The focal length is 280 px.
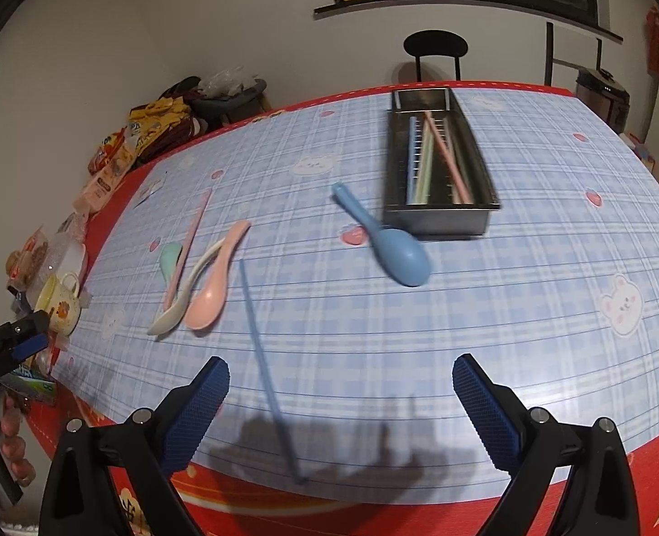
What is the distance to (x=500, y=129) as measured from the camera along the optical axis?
1.041 feet

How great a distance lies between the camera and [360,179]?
32.2 cm

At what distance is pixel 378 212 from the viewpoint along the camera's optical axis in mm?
283

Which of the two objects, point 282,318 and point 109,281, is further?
point 109,281

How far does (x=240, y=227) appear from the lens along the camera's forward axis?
313 mm

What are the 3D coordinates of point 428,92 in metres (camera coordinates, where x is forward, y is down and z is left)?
(0.358, -0.279, -0.154)

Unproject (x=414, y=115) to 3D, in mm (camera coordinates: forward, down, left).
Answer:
(382, -243, -133)

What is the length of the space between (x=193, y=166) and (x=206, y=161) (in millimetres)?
41

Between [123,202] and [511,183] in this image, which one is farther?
[123,202]

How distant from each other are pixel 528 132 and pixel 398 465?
446 millimetres

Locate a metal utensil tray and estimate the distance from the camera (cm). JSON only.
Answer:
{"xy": [437, 215], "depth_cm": 22.2}

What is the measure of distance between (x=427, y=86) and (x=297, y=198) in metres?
0.38

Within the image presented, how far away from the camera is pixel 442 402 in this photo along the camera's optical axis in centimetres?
16.6

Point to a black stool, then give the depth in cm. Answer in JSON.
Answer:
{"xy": [435, 51], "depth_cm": 76.5}

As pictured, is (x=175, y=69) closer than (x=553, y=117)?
No

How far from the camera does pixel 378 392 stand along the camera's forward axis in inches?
7.28

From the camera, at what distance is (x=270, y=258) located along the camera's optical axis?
28.9cm

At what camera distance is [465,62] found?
2.939 feet

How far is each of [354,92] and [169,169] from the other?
1.495 ft

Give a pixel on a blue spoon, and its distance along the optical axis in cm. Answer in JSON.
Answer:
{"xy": [387, 241], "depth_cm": 23.5}
